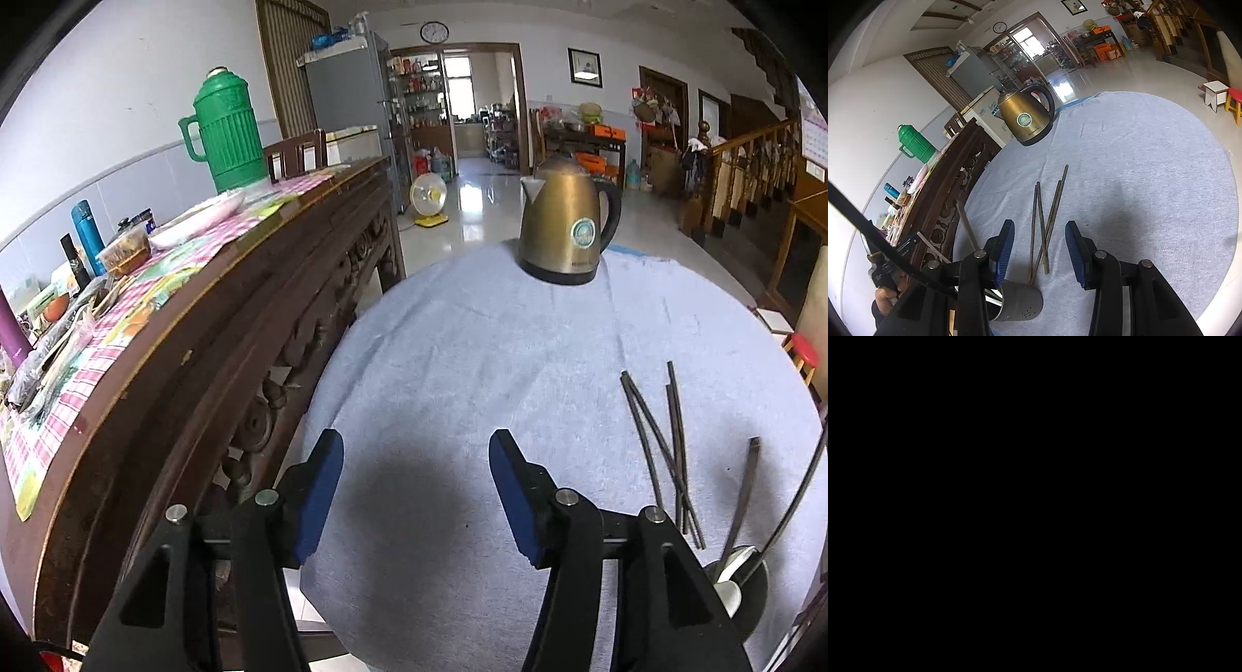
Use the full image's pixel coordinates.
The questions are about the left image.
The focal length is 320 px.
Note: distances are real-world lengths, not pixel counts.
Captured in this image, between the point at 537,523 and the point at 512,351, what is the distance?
1.104ft

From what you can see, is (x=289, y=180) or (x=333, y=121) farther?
(x=333, y=121)

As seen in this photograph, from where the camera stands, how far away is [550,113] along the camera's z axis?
2.822 meters

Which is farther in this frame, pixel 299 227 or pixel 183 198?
pixel 183 198

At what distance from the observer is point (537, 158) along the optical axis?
3.292m

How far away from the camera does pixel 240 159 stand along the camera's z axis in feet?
1.567

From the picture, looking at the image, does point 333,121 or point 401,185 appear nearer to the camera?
point 333,121

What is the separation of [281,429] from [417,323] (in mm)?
239

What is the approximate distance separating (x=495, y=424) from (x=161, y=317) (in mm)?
322

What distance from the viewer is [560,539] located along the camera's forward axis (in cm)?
6.3

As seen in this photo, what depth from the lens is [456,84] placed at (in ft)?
10.515

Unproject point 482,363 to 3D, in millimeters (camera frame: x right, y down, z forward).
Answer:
(85, 10, 380)

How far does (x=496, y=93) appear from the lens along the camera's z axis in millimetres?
3195

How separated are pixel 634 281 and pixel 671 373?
239 millimetres

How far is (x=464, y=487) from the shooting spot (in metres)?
0.268

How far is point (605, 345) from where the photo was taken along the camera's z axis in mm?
371

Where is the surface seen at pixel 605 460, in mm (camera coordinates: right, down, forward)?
(189, 103, 259)
